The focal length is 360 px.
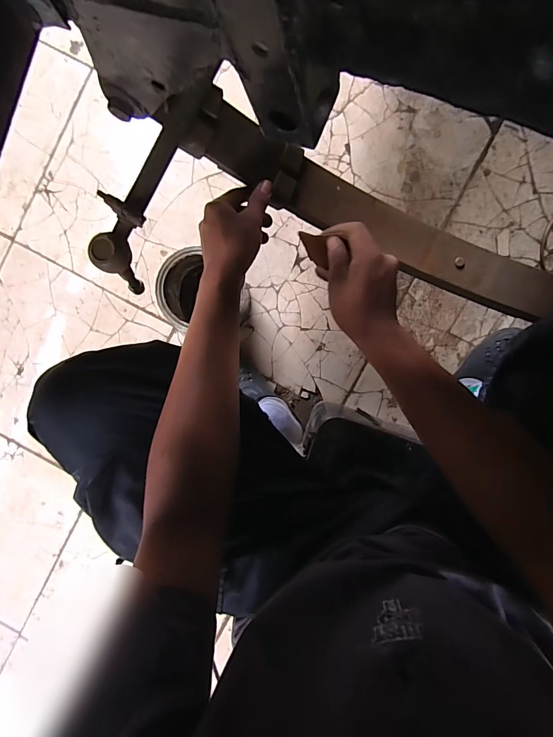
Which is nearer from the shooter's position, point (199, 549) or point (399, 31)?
point (399, 31)

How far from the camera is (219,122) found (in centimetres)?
40.7

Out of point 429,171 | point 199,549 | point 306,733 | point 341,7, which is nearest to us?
point 341,7

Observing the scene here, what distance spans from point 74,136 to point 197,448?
80.1cm

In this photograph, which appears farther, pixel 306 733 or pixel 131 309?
pixel 131 309

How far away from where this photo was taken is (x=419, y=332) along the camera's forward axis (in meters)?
0.764

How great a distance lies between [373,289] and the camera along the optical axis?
378mm

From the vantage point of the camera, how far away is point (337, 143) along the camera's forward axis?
75.0 cm

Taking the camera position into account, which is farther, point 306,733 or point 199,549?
point 199,549

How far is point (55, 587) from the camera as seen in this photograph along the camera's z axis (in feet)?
2.701

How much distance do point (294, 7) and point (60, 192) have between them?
784mm

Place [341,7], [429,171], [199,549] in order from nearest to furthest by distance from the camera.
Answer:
[341,7]
[199,549]
[429,171]

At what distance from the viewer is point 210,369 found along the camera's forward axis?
35.7 centimetres

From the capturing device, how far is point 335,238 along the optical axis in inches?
16.34

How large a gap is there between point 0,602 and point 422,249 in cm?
113.9

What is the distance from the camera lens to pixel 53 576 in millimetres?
821

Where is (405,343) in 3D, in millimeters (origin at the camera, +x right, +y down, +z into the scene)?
(132, -25, 374)

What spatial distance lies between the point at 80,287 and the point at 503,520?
0.846m

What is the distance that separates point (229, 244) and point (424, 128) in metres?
0.590

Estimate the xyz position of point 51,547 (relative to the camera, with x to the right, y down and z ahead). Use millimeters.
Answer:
(-509, 405, 822)

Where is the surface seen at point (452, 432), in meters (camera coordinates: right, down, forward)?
(0.166, 0.060, 0.342)

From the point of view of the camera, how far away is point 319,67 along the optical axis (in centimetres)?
23.3

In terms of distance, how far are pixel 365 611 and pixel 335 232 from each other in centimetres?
37.3
